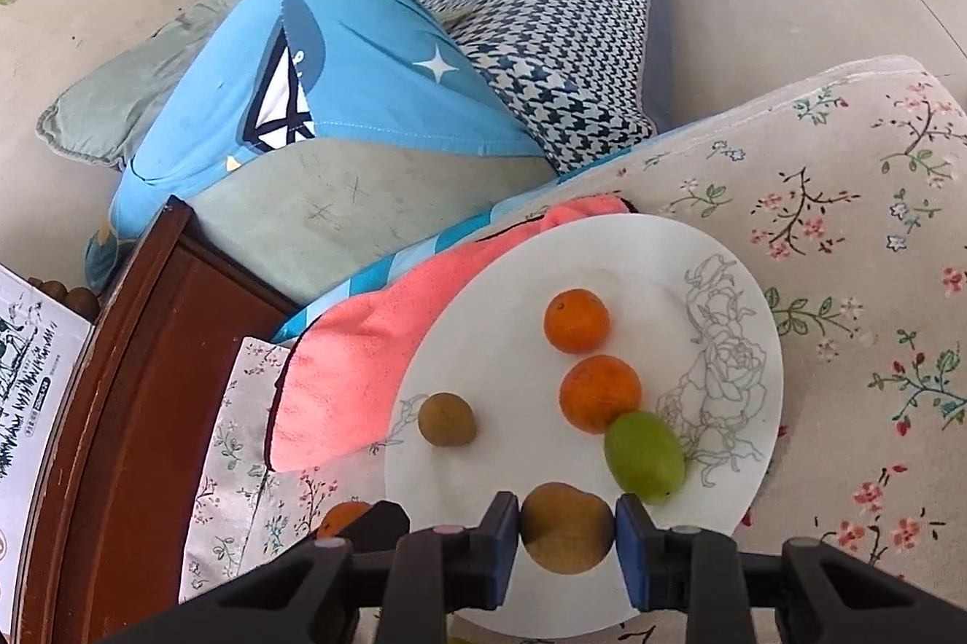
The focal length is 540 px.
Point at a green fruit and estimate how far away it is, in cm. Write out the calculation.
Position in the image: (642, 455)
Opposite edges: (617, 417), (672, 495)
Apparent size = √((672 − 617)² + (495 − 417)²) = 95 px
True size ≈ 3.6 cm
Depth = focal length × true size / apparent size = 540 × 3.6 / 95 = 20.5 cm
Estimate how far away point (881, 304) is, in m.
0.19
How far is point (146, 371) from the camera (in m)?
0.37
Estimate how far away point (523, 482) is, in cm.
24.5
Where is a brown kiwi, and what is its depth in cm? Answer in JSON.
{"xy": [566, 527], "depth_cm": 13.3}
